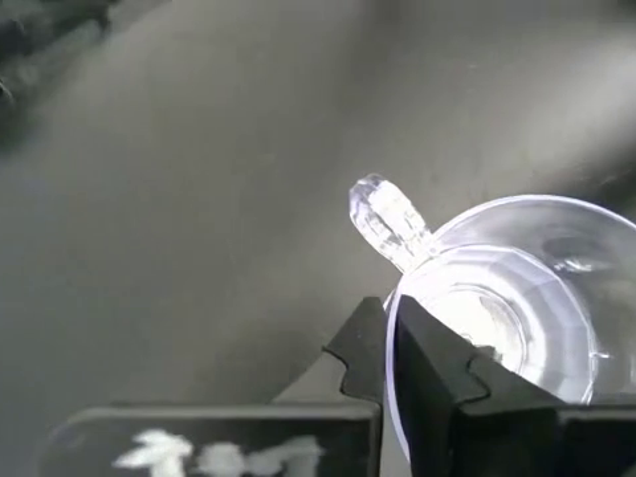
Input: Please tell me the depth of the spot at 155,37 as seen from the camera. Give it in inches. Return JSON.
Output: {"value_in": 10.5}
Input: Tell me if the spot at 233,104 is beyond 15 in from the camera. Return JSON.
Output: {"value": false}
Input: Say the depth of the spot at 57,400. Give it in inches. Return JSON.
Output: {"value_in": 8.3}
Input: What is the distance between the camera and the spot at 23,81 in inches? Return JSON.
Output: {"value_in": 9.8}
